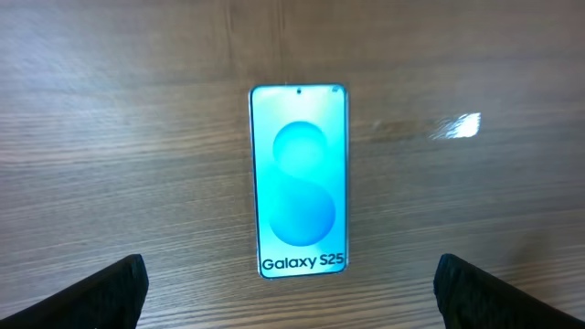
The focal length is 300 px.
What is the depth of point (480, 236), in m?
0.257
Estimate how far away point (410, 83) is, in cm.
22.6
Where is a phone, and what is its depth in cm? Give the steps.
Location: (299, 137)
Edges: (298, 85), (301, 275)
Span in the image = √((301 - 298)² + (275 - 85)²) = 190 px
Physical span ≈ 14.2 cm
Depth = focal length · physical span / span in the image = 300 · 14.2 / 190 = 22.4 cm
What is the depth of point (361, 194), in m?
0.234
